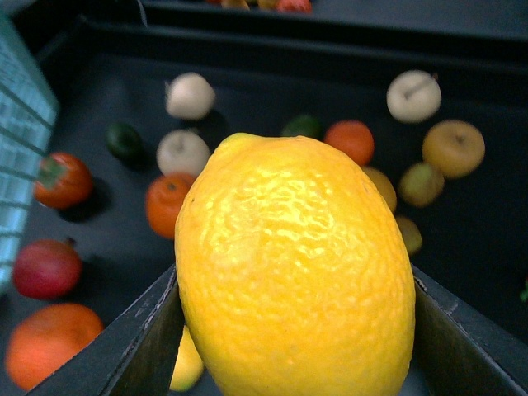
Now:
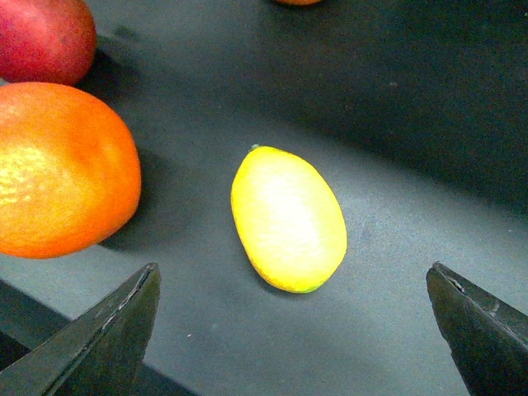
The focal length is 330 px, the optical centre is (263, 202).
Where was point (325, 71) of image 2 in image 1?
hidden
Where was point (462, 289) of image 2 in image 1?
on the gripper
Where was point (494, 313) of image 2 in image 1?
on the gripper
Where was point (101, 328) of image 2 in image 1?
on the gripper
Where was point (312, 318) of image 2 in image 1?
out of view
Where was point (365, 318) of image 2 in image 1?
out of view
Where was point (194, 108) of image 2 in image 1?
[133, 298]
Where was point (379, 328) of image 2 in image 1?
out of view
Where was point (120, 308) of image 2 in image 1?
on the gripper
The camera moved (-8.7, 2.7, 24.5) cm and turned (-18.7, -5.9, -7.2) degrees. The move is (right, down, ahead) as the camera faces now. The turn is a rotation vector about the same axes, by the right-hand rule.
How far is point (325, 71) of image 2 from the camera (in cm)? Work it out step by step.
Same point in image 1: hidden, so can't triangulate
Depth by eye: about 23.5 cm
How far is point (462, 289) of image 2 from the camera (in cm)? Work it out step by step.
Same point in image 1: it moves with the camera, so can't triangulate
Depth by eye: about 8.4 cm
